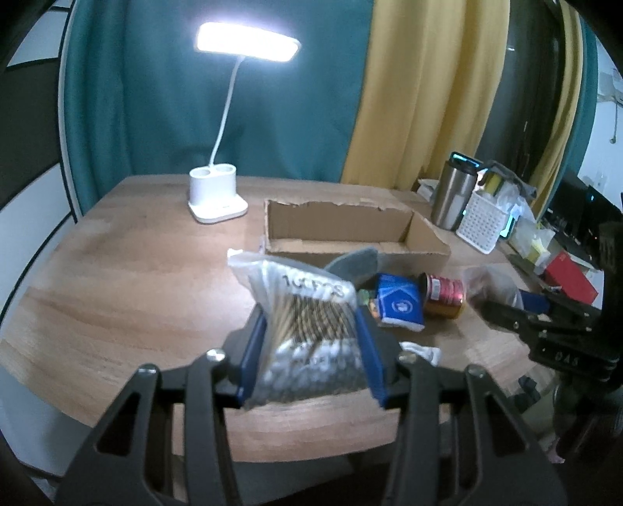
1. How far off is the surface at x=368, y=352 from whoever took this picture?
Approximately 0.087 meters.
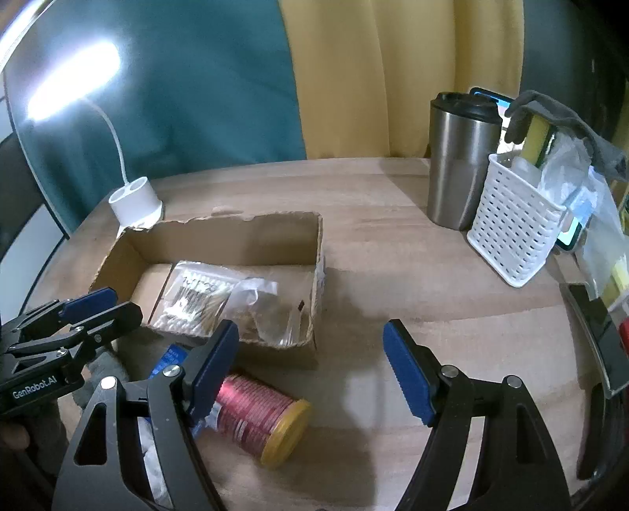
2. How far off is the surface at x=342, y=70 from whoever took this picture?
Approximately 0.284 meters.
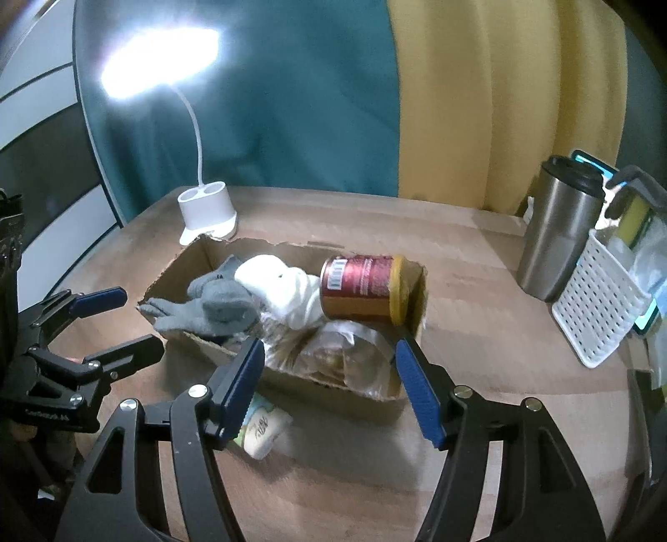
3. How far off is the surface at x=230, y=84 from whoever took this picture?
Approximately 0.361 meters.
